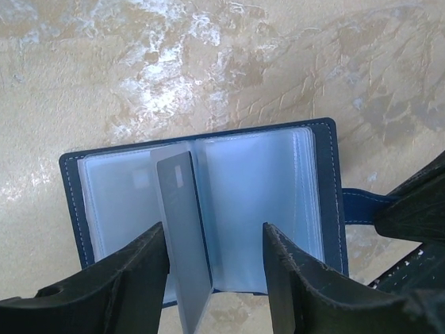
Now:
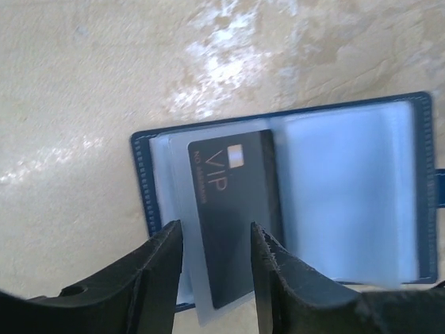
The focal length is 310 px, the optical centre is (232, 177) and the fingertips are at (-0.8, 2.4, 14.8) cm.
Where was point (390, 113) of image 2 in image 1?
[294, 138]
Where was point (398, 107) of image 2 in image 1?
[300, 133]
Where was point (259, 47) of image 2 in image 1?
[189, 77]
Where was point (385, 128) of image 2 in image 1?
[289, 152]
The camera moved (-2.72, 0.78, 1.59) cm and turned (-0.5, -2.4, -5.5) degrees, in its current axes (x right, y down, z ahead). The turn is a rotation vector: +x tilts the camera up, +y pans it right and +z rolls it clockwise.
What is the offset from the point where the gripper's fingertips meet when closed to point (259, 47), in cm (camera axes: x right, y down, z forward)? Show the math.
Same point in image 1: (189, 77)
Lens distortion: small
Without the rotation = (189, 77) rotated by (0.5, 2.4, 5.5) degrees = (212, 71)
Disparity in x = 212 − 259 = -47 px
Pixels from centre = 212 − 232 = -20 px
Depth = (focal length × move right − pixels from centre × move ahead) ÷ disparity = (310 × (-2.72) − (-20) × 1.59) ÷ (-47) = (-843.2 − (-31.8)) ÷ (-47) = -811.4 ÷ (-47) = 17.3 cm
Right of the camera = (x − centre x) × depth ÷ focal length = (259 − 232) × 17.3 ÷ 310 = 1.5 cm
Down from the camera = (y − centre y) × depth ÷ focal length = (47 − 177) × 17.3 ÷ 310 = -7.3 cm
From the fingertips = (right, down, depth) − fingertips = (1.5, -7.3, 17.3) − (-0.8, 2.4, 14.8) = (2.3, -9.7, 2.5) cm
Would closing now pinch that exact spot? no
